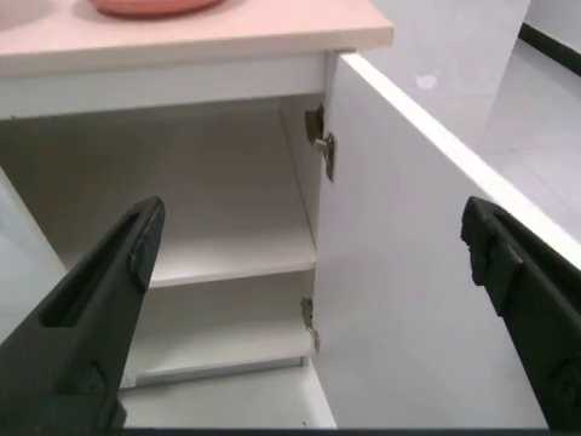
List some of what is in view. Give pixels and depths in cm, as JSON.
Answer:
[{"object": "open white door", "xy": [424, 267], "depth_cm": 30.4}]

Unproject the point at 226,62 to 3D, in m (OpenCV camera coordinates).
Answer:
(-0.059, -0.143, 0.360)

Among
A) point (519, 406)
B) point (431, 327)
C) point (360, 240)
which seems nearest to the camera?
point (519, 406)

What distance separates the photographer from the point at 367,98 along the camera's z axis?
0.334m

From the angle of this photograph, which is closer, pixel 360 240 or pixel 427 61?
pixel 360 240

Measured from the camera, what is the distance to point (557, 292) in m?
0.082

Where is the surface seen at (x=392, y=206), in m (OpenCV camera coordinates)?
(0.085, -0.010, 0.332)

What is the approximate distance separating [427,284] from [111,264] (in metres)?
0.259

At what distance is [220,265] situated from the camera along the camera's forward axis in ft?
2.012

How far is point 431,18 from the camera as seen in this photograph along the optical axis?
958 millimetres

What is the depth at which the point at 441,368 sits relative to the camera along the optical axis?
1.015 feet

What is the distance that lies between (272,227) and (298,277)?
25.1 cm

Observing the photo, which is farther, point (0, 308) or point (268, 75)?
point (0, 308)

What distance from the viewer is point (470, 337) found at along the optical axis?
0.263 meters

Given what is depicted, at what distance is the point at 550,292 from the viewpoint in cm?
8.2

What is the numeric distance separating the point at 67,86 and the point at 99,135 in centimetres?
54.7

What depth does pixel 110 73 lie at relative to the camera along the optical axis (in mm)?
352

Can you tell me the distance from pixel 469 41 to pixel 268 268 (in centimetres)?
82.9
